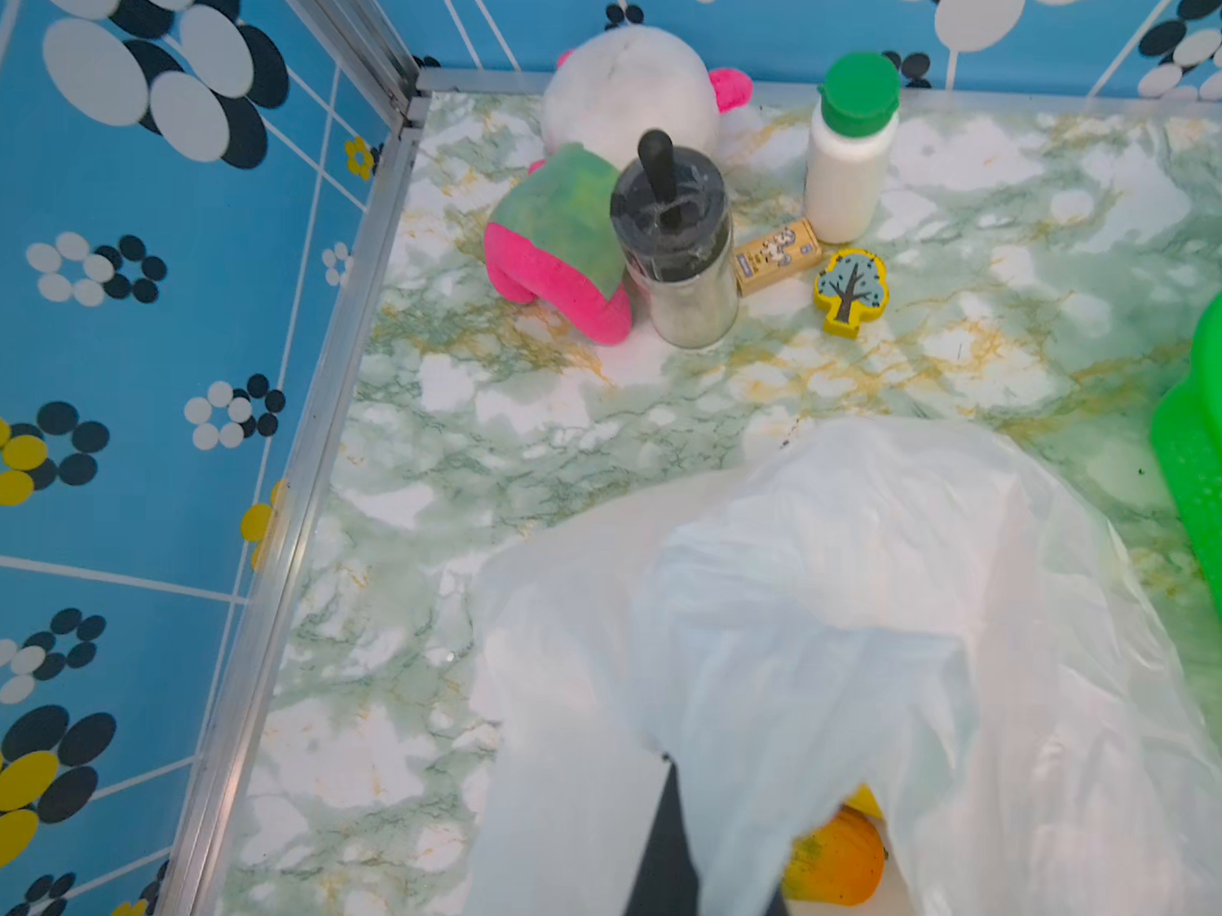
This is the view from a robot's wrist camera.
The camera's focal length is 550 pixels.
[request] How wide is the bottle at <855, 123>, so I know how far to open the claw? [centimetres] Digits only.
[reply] 4.6
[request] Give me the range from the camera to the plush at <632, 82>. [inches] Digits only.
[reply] 13.3
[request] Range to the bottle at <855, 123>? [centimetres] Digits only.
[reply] 29.5
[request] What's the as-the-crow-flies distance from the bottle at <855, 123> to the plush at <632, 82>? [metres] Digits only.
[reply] 0.141
